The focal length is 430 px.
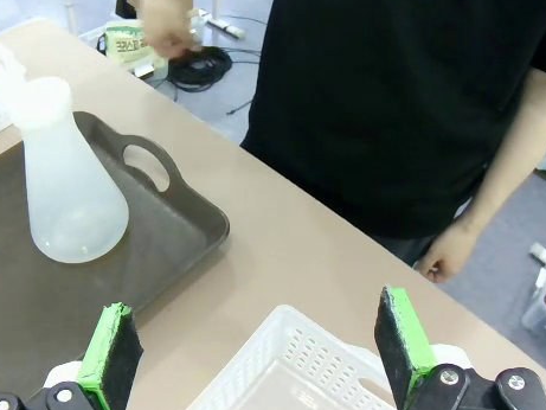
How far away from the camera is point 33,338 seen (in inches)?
13.24

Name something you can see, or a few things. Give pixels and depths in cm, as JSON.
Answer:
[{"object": "flask", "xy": [72, 180], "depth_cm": 33.5}]

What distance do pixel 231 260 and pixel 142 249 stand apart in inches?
3.50

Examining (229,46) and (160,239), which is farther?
(229,46)

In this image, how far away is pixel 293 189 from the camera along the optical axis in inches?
19.01

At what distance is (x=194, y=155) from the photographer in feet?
1.652

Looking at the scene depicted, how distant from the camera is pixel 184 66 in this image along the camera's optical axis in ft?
6.900

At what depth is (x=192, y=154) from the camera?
50.5 centimetres

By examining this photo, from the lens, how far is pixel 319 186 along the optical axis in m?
0.556

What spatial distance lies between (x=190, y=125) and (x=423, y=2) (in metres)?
0.322

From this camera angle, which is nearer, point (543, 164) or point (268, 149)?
point (268, 149)

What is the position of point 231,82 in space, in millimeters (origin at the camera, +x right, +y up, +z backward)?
(-207, 627, -2129)

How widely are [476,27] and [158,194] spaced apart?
36.5 cm

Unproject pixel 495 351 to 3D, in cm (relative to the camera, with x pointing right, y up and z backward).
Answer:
(22.3, -14.4, -37.2)

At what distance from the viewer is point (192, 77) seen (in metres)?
2.063

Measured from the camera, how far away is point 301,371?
342 mm

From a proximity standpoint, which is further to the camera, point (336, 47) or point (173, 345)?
point (336, 47)

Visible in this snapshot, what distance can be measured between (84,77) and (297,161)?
35.5cm
